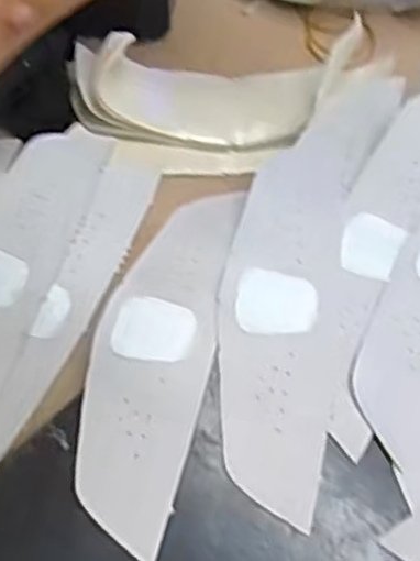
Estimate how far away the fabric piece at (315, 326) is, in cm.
38.3
